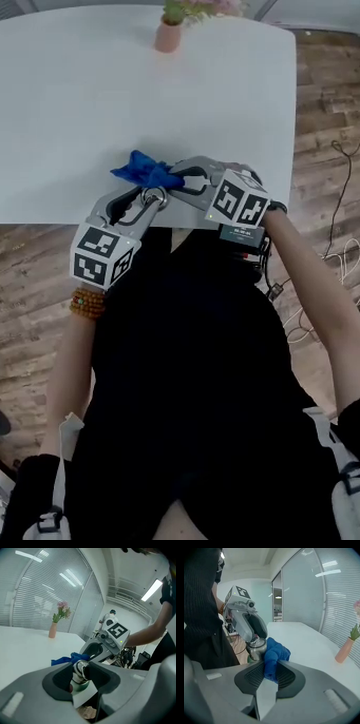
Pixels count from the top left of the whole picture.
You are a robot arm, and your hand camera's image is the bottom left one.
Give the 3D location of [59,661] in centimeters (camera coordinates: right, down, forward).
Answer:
(-8.0, 7.6, 12.5)

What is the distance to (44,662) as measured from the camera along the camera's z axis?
0.160 metres

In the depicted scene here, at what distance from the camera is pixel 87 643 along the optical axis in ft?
0.643

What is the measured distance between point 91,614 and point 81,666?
190.1cm

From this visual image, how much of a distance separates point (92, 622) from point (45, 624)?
1.856 m

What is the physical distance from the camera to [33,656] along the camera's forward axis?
0.148 m

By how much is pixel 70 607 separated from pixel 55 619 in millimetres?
731

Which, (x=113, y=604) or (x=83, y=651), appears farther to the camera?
(x=113, y=604)

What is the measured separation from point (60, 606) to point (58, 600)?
56.6 centimetres

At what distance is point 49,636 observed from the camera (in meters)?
0.339

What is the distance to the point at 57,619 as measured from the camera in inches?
13.21

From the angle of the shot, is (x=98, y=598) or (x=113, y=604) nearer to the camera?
(x=98, y=598)

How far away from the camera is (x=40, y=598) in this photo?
0.391 m

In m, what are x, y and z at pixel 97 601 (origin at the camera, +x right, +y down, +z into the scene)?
(0.370, -1.278, 1.726)

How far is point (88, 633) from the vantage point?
96.19 inches

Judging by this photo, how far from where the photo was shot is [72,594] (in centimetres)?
78.9

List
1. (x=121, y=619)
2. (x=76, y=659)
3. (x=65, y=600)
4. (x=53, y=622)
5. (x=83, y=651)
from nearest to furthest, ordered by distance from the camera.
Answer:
(x=76, y=659)
(x=83, y=651)
(x=53, y=622)
(x=65, y=600)
(x=121, y=619)
